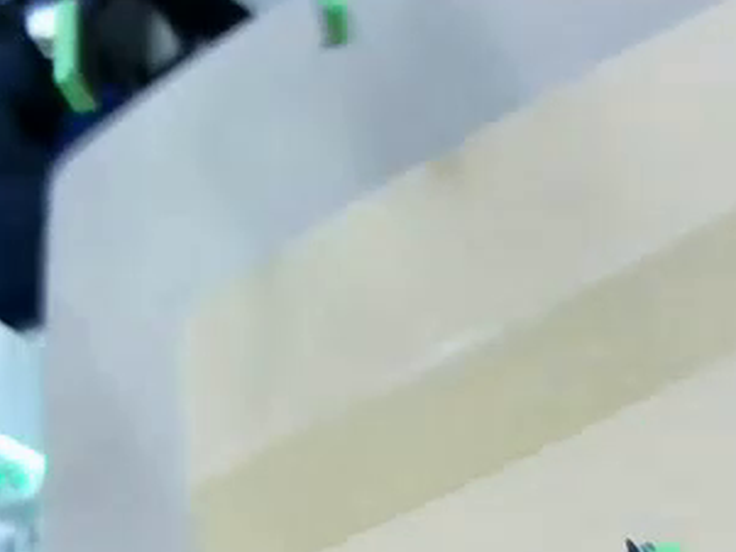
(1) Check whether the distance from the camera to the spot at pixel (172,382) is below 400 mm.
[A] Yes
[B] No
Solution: B
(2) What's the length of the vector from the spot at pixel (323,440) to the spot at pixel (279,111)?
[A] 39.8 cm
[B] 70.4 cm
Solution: A
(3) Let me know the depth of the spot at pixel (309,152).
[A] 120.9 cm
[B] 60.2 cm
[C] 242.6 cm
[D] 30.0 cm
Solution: B
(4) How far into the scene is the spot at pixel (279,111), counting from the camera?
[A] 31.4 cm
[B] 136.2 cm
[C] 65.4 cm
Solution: C
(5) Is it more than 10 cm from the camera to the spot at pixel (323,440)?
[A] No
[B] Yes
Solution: B
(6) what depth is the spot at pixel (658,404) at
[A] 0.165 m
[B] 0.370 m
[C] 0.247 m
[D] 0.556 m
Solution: C
